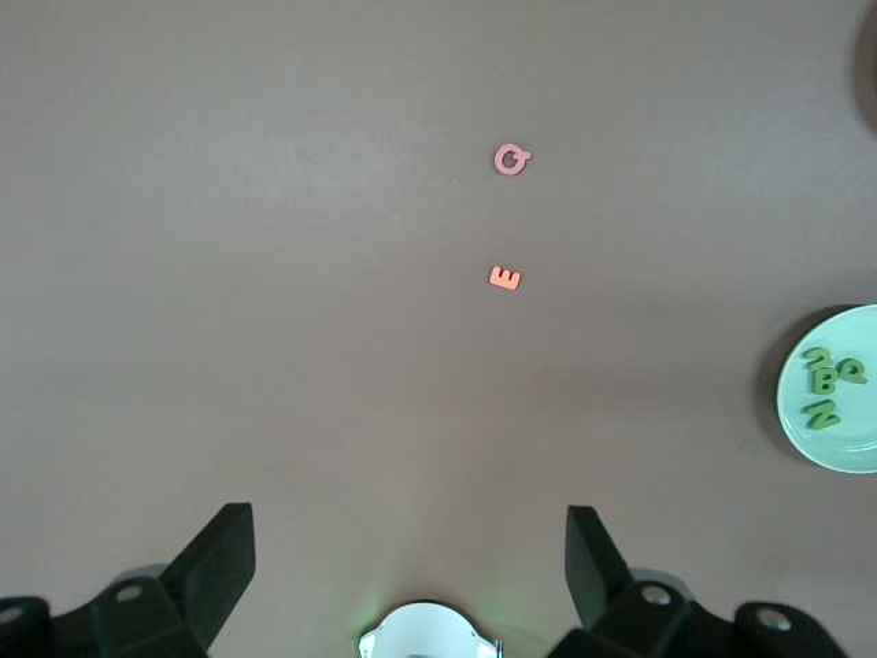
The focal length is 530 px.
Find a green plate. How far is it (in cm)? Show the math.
Position in the image: (826, 391)
Endpoints: (826, 321), (826, 466)
Size in the image = 466 - 321 = 145 px
True size ≈ 17.1 cm
Depth = focal length × true size / size in the image = 530 × 17.1 / 145 = 62.5 cm
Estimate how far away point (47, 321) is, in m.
0.681
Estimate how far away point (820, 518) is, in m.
0.655
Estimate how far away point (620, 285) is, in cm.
61.5
